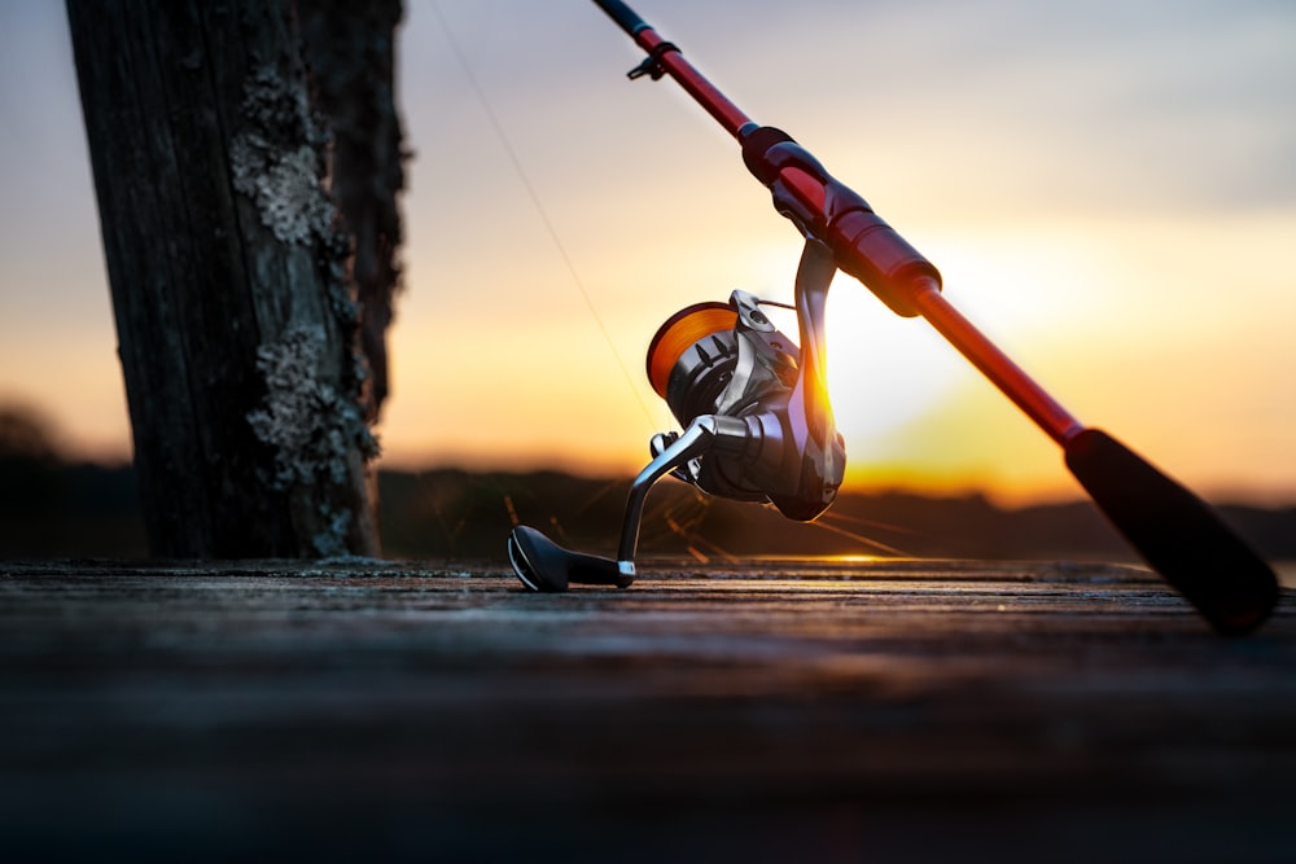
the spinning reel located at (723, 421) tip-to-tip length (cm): 15
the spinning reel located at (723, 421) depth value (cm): 68
